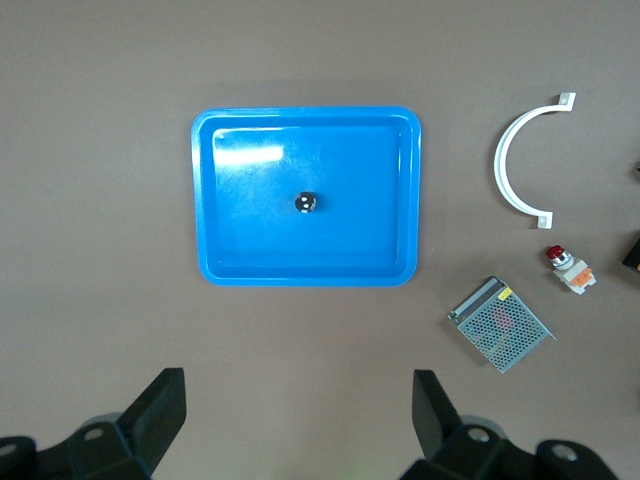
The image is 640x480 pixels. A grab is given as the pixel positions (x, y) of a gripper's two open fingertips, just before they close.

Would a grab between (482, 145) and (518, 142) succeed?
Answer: Yes

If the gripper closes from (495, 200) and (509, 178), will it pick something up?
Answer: Yes

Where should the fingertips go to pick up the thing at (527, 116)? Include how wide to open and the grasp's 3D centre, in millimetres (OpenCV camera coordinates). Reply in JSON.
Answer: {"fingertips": [[486, 157], [507, 159]], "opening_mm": 33, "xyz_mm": [263, -130, 584]}

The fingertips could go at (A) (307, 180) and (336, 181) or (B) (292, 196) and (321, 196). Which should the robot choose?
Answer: B

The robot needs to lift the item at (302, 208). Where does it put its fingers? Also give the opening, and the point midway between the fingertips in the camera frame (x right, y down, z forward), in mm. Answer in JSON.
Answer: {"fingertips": [[294, 190], [319, 212]], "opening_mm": 50, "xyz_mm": [-25, -65, 584]}

